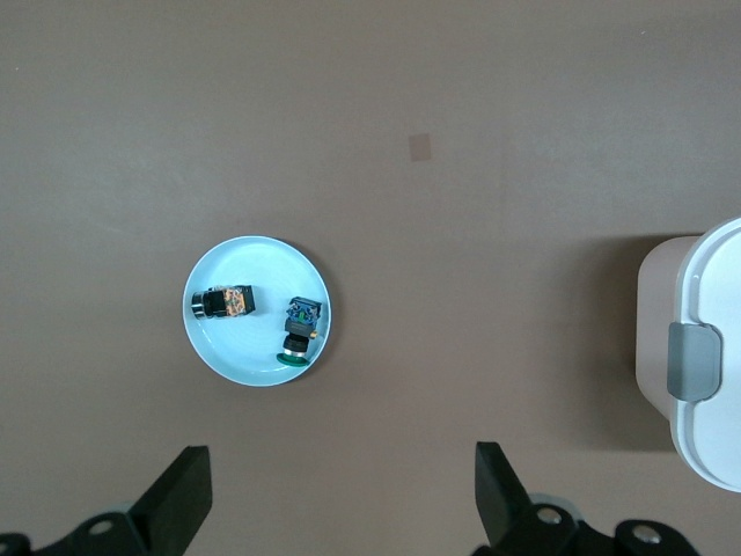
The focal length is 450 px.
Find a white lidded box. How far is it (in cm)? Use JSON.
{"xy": [706, 358], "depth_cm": 36.4}
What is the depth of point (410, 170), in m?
0.52
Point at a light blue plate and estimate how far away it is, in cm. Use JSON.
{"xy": [249, 356], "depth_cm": 56.5}
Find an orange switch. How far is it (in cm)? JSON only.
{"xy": [225, 302], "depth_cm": 53.0}
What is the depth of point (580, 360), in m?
0.53
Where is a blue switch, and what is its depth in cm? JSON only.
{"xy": [302, 326], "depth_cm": 52.9}
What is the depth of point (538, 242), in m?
0.52
